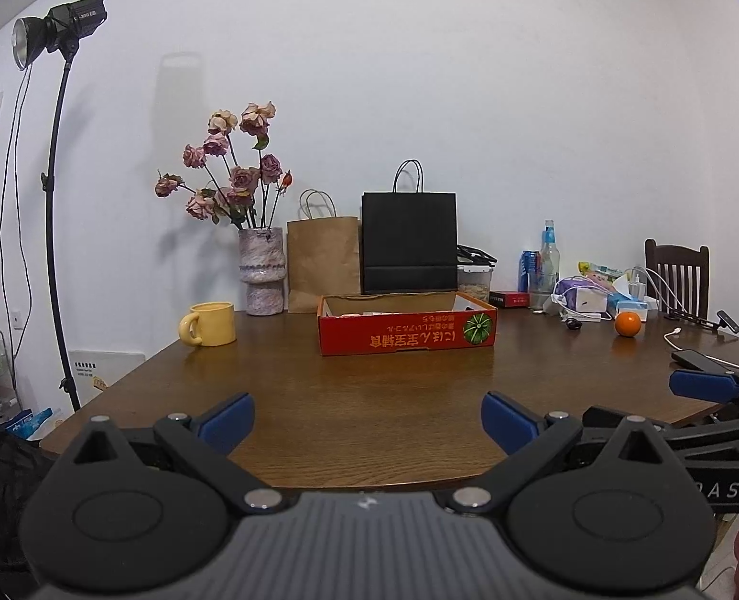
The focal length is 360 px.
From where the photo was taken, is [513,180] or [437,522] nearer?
[437,522]

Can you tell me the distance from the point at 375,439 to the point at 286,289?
2.417 ft

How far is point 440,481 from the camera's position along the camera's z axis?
0.279 metres

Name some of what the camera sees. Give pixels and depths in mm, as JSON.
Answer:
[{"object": "flat black paper bag", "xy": [409, 242], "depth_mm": 937}, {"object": "crinkled brown paper bag", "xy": [322, 262], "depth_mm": 981}, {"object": "low rectangular cardboard box", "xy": [407, 332], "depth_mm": 620}, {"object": "mottled pinkish ceramic vase", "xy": [262, 270], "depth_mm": 922}, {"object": "round wooden table", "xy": [371, 394], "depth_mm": 464}, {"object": "squat yellow glazed mug", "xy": [209, 323], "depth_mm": 662}]

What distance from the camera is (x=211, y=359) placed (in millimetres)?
600

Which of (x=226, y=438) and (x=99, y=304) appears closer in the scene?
(x=226, y=438)

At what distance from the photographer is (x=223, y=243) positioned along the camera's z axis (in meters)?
1.027

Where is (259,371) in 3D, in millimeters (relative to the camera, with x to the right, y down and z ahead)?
(-176, 114, 547)

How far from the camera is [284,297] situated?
1007 mm

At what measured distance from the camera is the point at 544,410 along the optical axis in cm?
38.4

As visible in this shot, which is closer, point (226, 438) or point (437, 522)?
point (437, 522)

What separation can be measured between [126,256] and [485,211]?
47.11 inches

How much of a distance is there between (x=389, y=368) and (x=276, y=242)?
0.544m

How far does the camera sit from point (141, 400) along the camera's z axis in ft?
1.371

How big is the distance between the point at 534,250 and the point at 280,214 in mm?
803

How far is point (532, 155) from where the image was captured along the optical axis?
100.8 centimetres

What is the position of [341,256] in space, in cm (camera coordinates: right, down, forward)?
(-7.7, -12.0, 97.5)

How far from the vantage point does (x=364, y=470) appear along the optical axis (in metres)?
0.299
